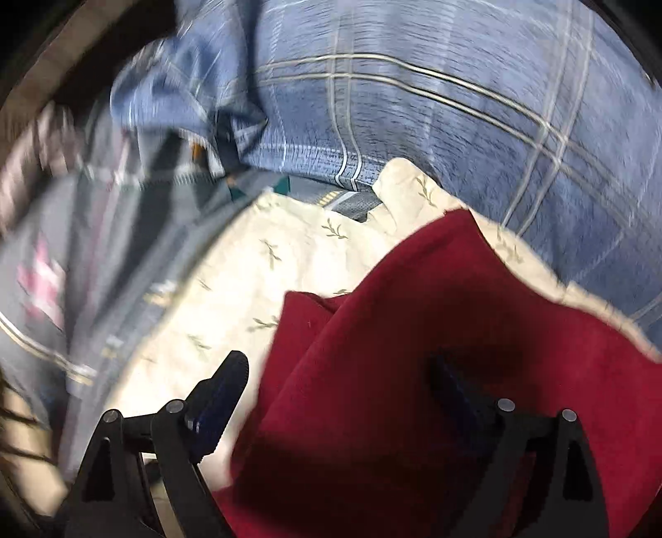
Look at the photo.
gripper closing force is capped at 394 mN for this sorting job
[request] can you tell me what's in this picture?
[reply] a black two-fingered gripper is over a pile of fabric, with a dark red piece, a cream one with small sprigs, and some blue and grey ones with stitched lines.
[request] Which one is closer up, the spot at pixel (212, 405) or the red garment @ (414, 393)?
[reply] The spot at pixel (212, 405).
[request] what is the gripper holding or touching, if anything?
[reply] looks like the dark red cloth
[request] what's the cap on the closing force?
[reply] it's capped at 394 mN.
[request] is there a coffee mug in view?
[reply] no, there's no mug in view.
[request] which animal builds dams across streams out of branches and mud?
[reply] beavers build dams like that.
